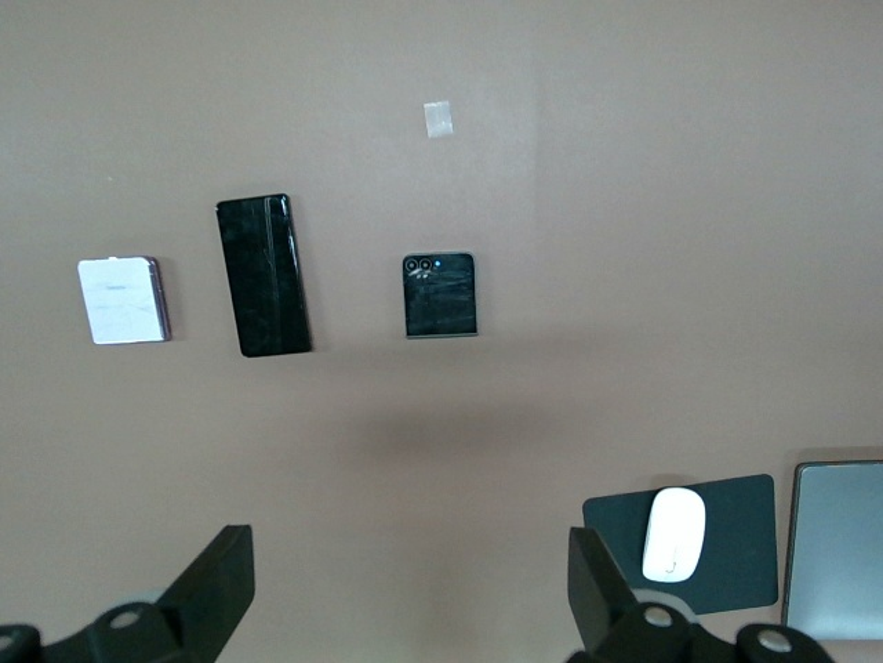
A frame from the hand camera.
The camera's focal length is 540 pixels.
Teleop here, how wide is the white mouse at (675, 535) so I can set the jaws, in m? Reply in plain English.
From the image, the width of the white mouse at (675, 535) is estimated at 0.057 m.
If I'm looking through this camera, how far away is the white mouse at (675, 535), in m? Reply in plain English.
Relative to the camera, the white mouse at (675, 535) sits at a depth of 0.562 m.
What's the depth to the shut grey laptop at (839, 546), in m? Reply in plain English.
The shut grey laptop at (839, 546) lies at roughly 0.574 m from the camera.
